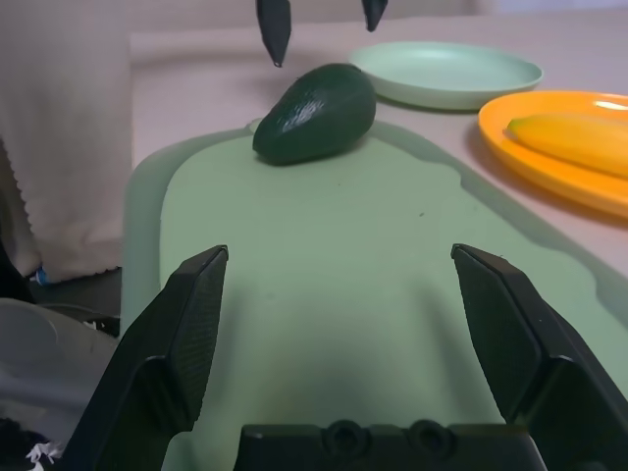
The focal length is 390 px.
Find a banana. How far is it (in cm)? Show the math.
Pixel: (581, 139)
Edges: (565, 160), (578, 114)
Apparent size = √((578 - 565)² + (160 - 114)²) = 48 px
Actual size ≈ 3.3 cm
Distance = focal length · actual size / apparent size = 390 · 3.3 / 48 = 26.8 cm
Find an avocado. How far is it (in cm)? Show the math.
Pixel: (326, 112)
Edges: (273, 164), (363, 74)
Apparent size = √((363 - 273)² + (164 - 74)²) = 127 px
Actual size ≈ 8.7 cm
Distance = focal length · actual size / apparent size = 390 · 8.7 / 127 = 26.7 cm
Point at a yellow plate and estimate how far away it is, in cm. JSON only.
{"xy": [561, 102], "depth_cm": 33.7}
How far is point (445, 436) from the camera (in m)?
0.06
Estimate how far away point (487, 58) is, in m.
0.46
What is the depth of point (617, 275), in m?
0.19
